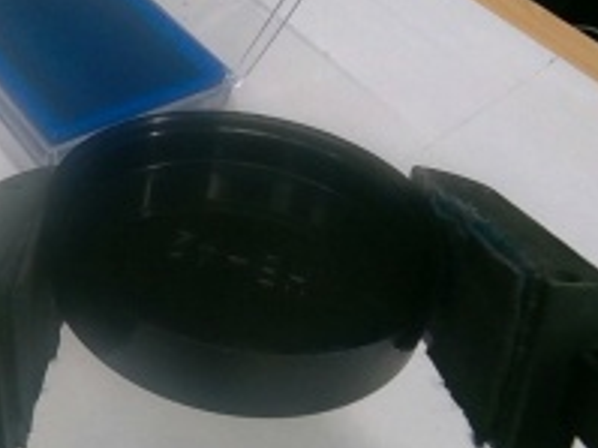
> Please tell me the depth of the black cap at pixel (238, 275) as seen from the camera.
8.2 cm.
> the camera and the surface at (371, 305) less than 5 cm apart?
No.
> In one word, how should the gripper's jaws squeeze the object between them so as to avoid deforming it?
Gently
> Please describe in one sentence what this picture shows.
A round black object resembling a cap sits between two dark gripper jaws over a white surface, with a blue rectangular item in a clear case behind it.
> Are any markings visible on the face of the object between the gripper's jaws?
Yes, faint markings are visible on its face.
